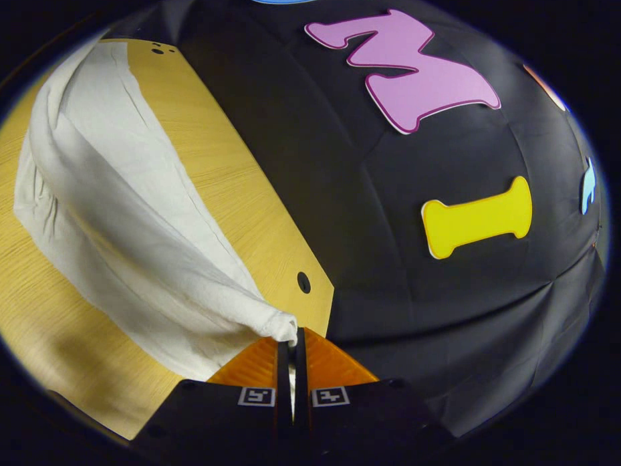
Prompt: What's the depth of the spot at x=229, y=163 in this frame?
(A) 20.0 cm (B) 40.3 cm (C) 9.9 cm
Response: (B) 40.3 cm

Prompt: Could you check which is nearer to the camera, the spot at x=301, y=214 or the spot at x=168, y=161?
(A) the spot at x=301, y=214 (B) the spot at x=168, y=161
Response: (B) the spot at x=168, y=161

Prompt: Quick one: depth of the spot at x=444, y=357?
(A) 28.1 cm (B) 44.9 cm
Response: (B) 44.9 cm

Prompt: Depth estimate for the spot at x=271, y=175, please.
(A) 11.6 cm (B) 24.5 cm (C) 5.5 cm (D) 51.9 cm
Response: (D) 51.9 cm

